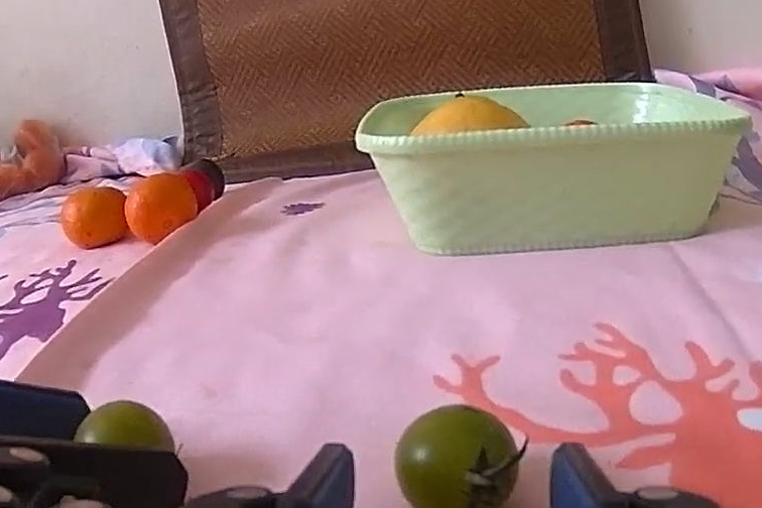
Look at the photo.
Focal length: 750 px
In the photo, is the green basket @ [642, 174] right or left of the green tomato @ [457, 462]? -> right
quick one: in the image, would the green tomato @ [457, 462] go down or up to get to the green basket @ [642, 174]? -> up
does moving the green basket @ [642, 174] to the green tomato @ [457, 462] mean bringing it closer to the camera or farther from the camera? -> closer
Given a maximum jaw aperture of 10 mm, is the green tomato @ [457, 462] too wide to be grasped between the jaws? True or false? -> True
